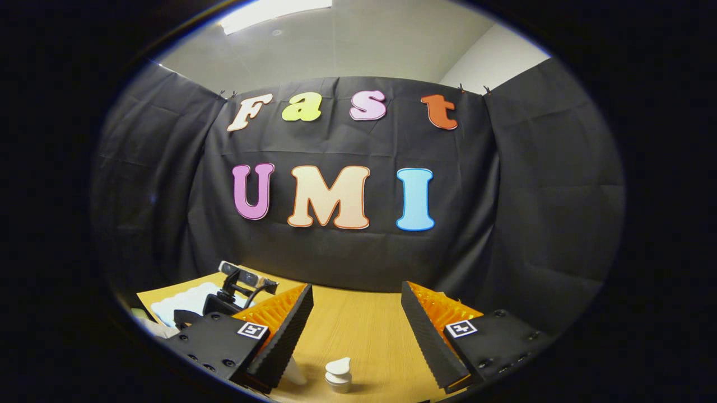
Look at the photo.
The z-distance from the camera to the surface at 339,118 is 83.2 cm.
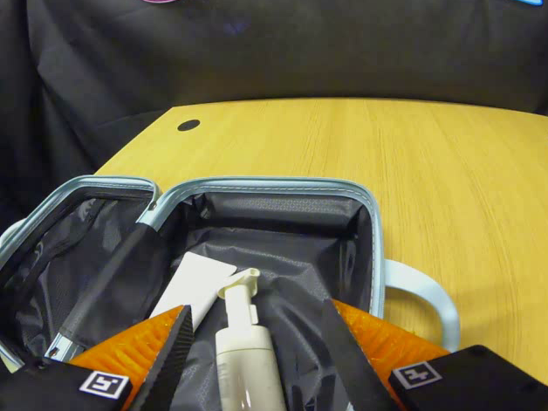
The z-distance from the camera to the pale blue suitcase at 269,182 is 27.4 cm.
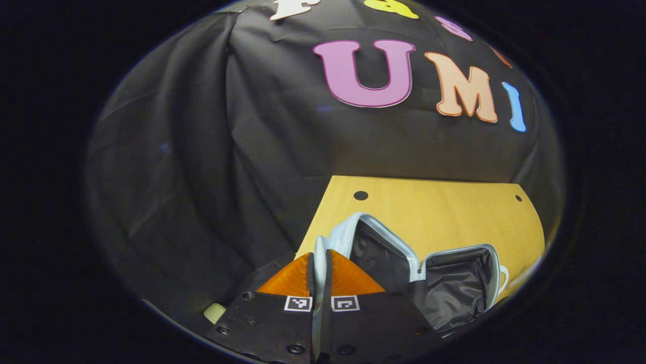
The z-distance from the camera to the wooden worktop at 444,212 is 42.2 cm.
